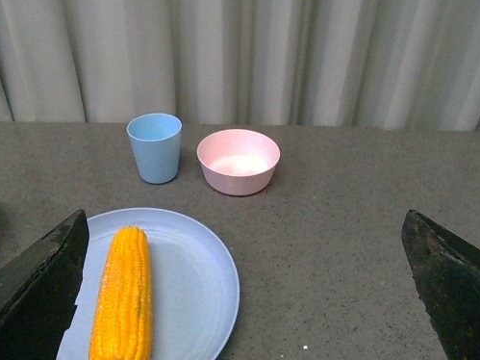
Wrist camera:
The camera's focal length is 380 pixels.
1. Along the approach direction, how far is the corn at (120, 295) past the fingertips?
Around 14.7 cm forward.
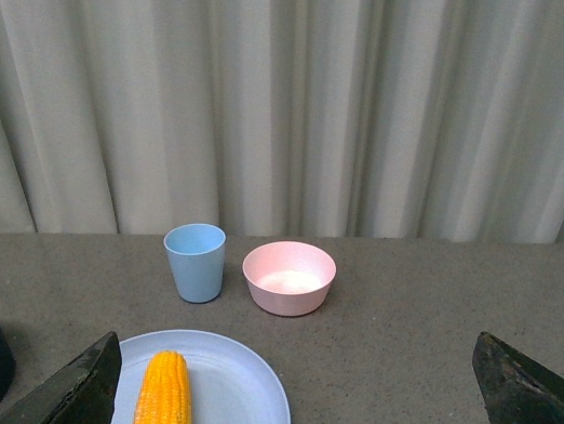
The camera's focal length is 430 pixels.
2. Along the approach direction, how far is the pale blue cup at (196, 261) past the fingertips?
Around 36.4 cm forward.
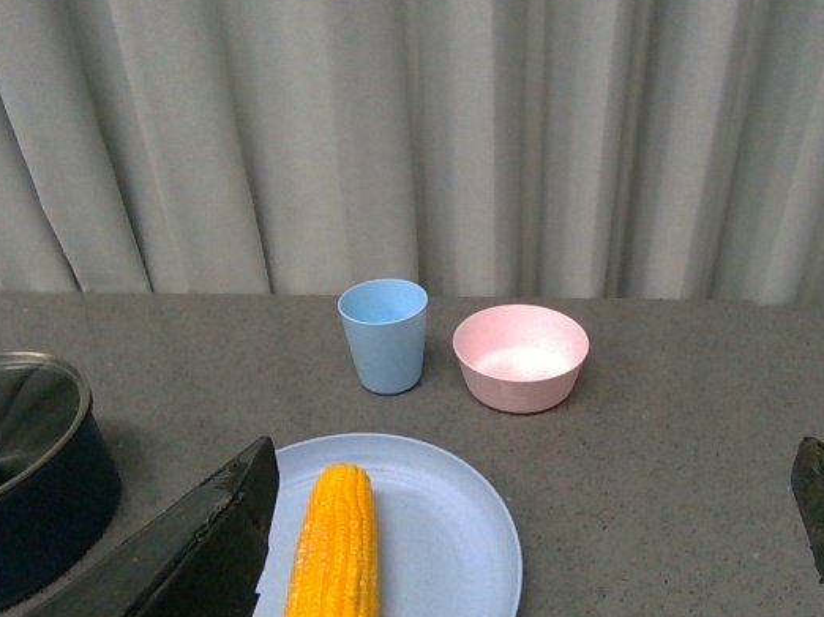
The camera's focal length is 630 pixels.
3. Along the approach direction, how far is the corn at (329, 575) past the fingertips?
Around 15.1 cm forward.
